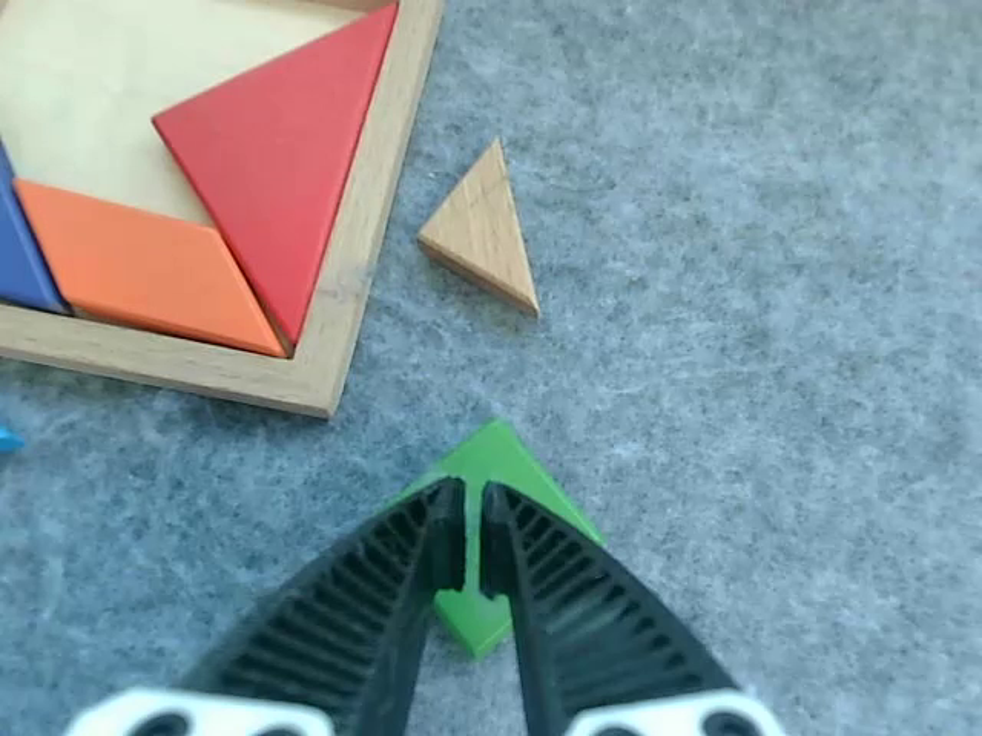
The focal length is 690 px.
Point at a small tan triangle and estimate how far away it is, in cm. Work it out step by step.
Position in the image: (484, 230)
Endpoints: (423, 249), (520, 227)
Size in pixels = sqrt((520 - 423)^2 + (249 - 227)^2) = 99 px
Physical size: about 2.3 cm
Depth = focal length * physical size / size in pixels = 690 * 2.3 / 99 = 16.0 cm
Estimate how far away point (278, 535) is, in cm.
14.5
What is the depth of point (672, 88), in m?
0.186
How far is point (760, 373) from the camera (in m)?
0.163
